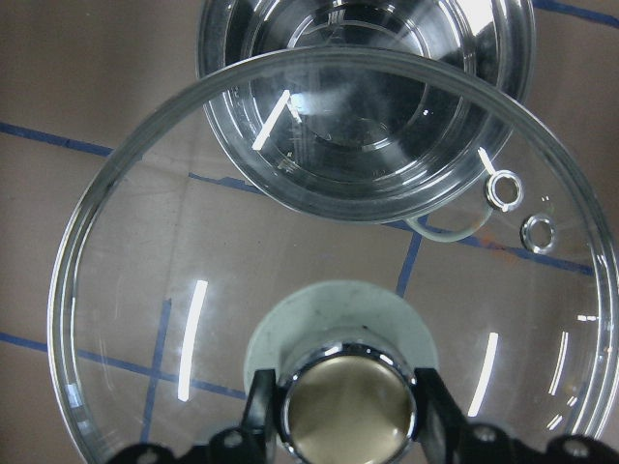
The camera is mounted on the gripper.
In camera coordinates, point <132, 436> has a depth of 0.518 m.
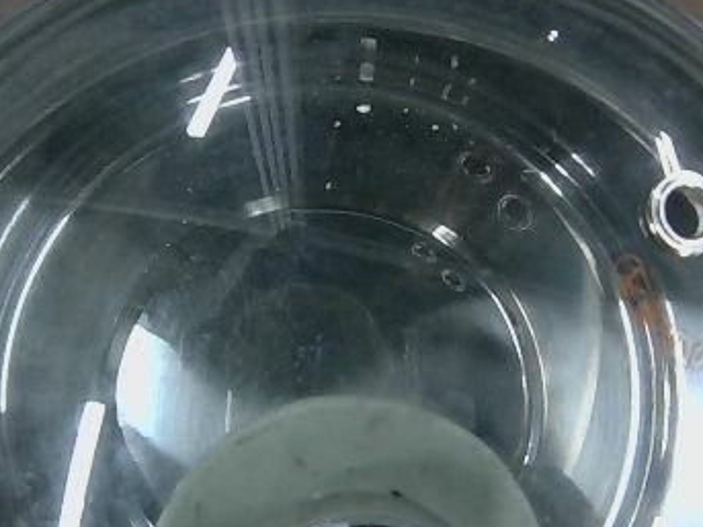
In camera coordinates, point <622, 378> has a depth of 0.236 m.
